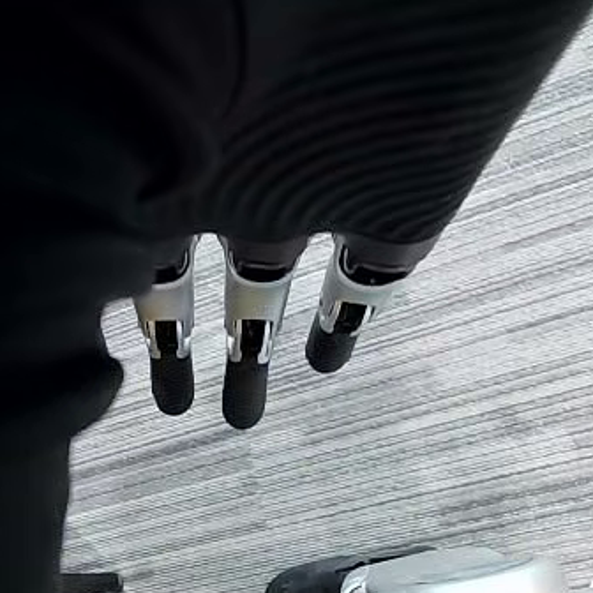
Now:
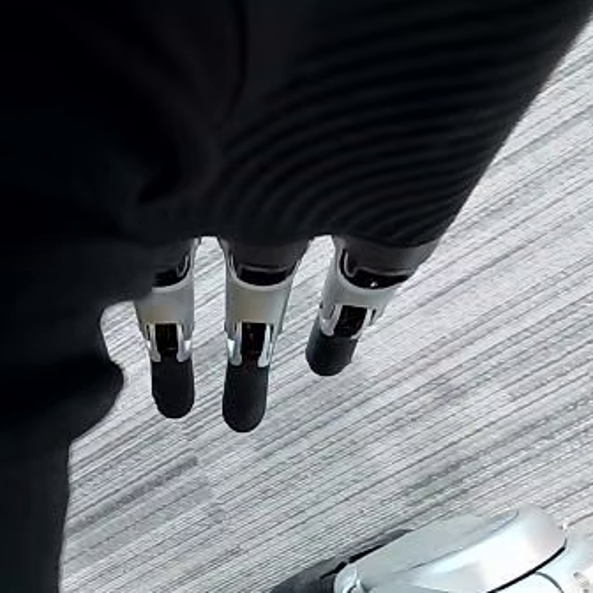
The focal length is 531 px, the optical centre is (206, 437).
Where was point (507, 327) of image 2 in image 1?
[591, 374]
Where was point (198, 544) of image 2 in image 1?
[227, 509]
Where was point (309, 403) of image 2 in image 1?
[369, 401]
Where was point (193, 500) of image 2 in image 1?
[232, 466]
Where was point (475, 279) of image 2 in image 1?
[572, 319]
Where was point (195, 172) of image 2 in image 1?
on the gripper
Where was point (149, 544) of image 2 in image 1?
[179, 497]
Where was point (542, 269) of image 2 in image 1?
out of view
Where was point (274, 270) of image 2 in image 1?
on the gripper
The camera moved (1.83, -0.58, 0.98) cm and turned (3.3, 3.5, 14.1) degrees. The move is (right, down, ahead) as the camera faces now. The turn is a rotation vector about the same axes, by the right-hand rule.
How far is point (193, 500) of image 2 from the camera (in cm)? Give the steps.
Match in image 1: (232, 466)
Lens distortion: small
Without the rotation = (232, 466) rotated by (-3.3, -3.5, -14.1) degrees = (210, 493)
Shift in x = 210 - 193 = 17 px
Pixels from centre = 210 - 206 = 4 px
Depth = (focal length · move right - pixels from centre · move ahead) / shift = (531 · 1.83 - 4 · 0.98) / 17 = (971.73 - 3.92) / 17 = 967.81 / 17 = 56.9 cm
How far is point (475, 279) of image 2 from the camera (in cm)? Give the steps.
Match in image 1: (572, 319)
Lens distortion: small
Without the rotation = (572, 319) rotated by (-3.3, -3.5, -14.1) degrees = (488, 277)
Shift in x = 488 - 475 = 13 px
Pixels from centre = 488 - 206 = 282 px
Depth = (focal length · move right - pixels from centre · move ahead) / shift = (531 · 1.83 - 282 · 0.98) / 13 = (971.73 - 276.36) / 13 = 695.37 / 13 = 53.5 cm
